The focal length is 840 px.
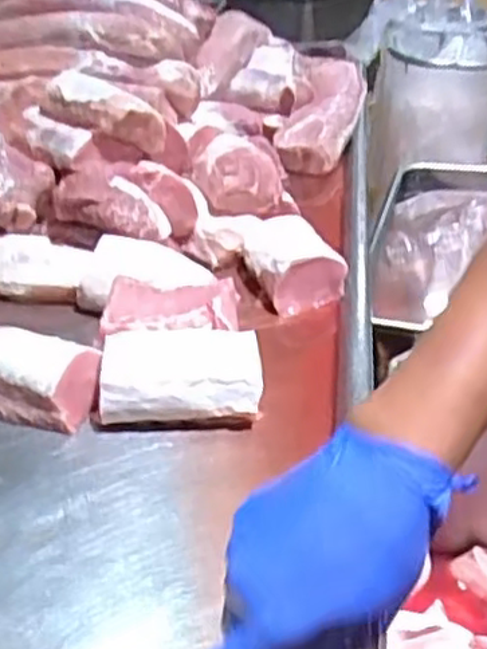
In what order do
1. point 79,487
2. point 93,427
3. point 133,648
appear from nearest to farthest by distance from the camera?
point 133,648, point 79,487, point 93,427

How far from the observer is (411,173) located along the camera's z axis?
74.43 inches

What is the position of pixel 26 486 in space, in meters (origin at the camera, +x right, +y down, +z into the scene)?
(-0.221, 0.165, 0.851)

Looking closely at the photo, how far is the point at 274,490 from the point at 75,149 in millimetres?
945

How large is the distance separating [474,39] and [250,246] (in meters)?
1.594

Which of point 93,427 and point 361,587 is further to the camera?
point 93,427

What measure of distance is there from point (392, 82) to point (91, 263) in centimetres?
151.3

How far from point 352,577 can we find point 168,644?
382 mm

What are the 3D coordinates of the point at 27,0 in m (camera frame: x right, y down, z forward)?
(-0.387, -0.578, 1.594)

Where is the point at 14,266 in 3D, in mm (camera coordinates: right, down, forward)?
(-323, -80, 1212)

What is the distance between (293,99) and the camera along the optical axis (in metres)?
1.627

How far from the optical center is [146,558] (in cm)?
75.9

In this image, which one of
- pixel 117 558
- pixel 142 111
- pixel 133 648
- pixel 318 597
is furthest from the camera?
pixel 142 111

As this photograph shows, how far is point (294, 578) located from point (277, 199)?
3.260 feet

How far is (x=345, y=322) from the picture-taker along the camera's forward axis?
3.846 feet

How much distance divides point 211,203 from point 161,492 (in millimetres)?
579

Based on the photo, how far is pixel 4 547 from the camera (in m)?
0.784

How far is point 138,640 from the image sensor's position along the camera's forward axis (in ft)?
2.231

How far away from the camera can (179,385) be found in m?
0.904

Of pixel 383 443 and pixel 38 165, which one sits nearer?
pixel 383 443

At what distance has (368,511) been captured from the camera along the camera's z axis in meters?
0.354

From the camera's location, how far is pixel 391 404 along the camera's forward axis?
0.375 meters

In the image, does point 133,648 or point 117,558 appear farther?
point 117,558
